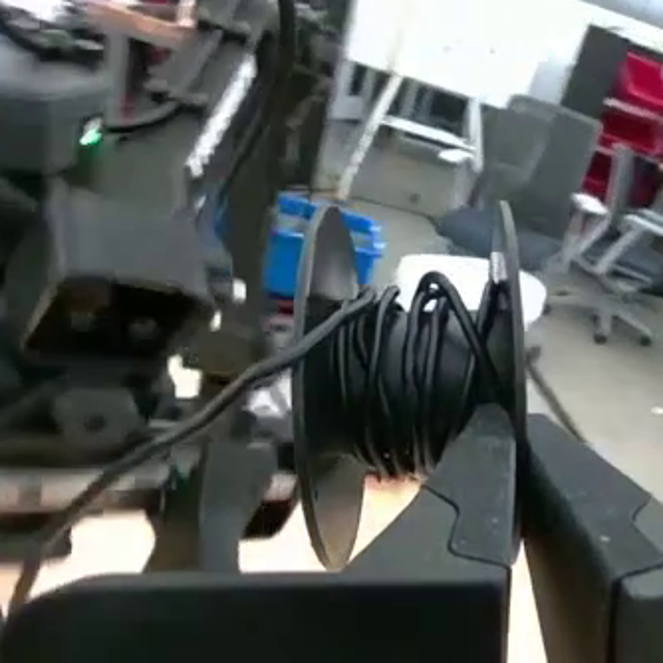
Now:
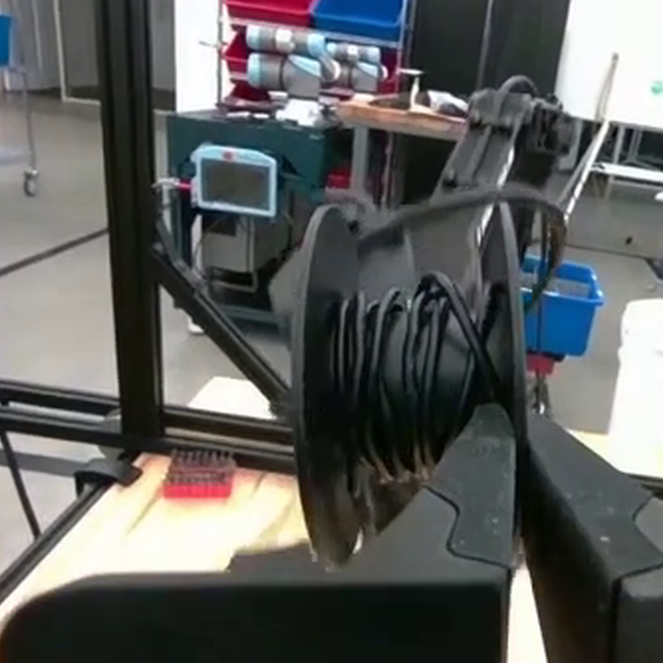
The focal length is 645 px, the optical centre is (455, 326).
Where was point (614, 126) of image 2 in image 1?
[406, 81]
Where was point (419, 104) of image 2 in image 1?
[187, 18]
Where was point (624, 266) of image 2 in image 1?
[406, 222]
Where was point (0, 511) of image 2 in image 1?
out of view
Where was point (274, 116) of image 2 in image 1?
out of view
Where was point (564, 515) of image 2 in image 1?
on the gripper
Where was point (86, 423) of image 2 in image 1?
out of view
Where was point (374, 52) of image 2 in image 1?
out of view
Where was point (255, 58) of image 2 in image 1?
out of view
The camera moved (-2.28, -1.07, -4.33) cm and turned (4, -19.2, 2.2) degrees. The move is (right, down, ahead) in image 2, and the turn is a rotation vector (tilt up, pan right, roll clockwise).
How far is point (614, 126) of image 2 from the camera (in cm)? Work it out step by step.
In image 1: (406, 81)
Lens distortion: small
Corrected for the turn = (406, 81) rotated by (-4, 19.2, -2.2) degrees = (616, 123)
Disparity in y = 123 - 126 = -3 px, too small to triangulate
Depth ≈ 457.9 cm
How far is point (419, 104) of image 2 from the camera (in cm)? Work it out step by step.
In image 1: (187, 18)
Lens distortion: small
Corrected for the turn = (187, 18) rotated by (-4, 19.2, -2.2) degrees = (412, 98)
Disparity in x = 412 - 419 = -7 px, too small to triangulate
Depth ≈ 249.1 cm
